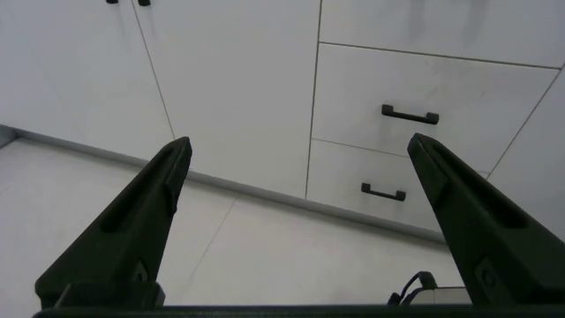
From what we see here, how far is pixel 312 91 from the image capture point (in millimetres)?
585

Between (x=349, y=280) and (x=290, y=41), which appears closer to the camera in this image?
(x=290, y=41)

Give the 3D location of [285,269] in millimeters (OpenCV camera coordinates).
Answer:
(7, 271, 756)

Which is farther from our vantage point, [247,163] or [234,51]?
[247,163]

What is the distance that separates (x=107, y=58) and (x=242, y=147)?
0.407 meters

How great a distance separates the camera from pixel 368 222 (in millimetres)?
827

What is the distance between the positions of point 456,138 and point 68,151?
127.3cm

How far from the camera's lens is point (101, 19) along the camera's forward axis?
2.125 feet

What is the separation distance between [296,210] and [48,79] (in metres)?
0.841

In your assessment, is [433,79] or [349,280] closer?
[433,79]

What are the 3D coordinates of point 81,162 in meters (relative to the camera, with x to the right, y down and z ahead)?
(-0.736, -0.015, 1.043)

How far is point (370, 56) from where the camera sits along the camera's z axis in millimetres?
506

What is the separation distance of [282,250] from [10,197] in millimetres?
939

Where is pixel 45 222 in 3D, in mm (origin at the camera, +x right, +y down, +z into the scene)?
(-736, 170, 883)

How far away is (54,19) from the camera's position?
2.289 ft

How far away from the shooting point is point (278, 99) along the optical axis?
2.039 feet

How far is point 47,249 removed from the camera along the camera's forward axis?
81.9 cm

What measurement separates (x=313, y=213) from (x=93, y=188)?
743mm

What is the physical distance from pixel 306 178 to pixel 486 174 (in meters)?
0.388

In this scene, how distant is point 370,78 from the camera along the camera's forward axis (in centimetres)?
53.0

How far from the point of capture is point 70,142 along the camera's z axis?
108.5cm
